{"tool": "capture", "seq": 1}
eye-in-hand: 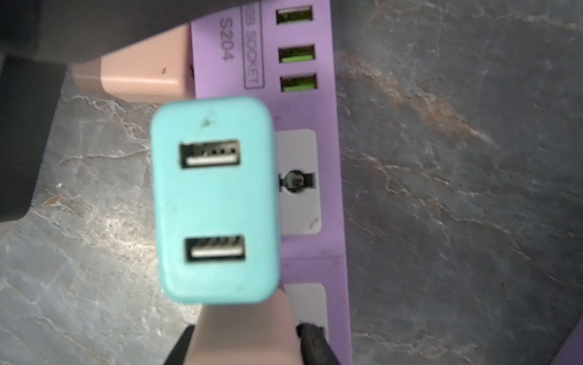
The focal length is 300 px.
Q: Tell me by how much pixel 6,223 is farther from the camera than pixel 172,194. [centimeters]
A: 7.2 cm
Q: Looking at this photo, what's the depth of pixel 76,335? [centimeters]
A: 13.6 cm
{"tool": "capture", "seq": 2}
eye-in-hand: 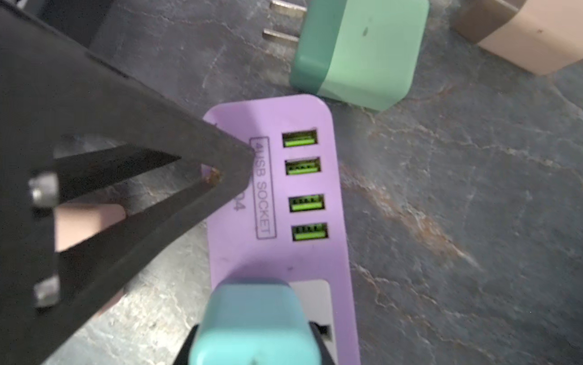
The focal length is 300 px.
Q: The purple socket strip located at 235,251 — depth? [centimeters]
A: 10.3 cm
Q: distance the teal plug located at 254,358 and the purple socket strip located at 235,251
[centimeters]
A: 4.3 cm
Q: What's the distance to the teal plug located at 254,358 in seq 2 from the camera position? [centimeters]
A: 6.4 cm
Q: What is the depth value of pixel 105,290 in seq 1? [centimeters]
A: 13.5 cm
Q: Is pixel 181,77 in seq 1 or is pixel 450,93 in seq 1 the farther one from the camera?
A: pixel 450,93 in seq 1
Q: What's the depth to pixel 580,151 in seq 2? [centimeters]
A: 15.4 cm
